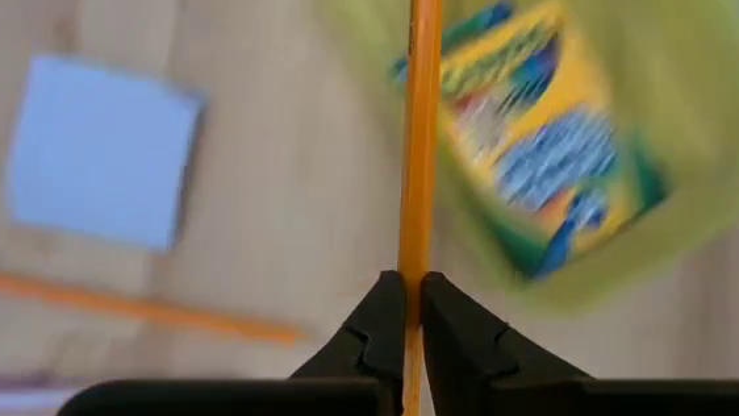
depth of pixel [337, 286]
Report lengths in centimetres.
19.3
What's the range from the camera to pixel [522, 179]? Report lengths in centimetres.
16.6
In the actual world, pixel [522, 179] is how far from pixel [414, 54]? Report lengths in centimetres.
8.1
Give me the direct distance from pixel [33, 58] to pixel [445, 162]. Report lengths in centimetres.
18.6
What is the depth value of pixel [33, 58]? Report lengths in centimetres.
19.1
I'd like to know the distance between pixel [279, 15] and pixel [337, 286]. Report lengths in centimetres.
13.1
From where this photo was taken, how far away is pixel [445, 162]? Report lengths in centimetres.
16.7
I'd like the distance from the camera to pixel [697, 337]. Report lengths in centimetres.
19.2
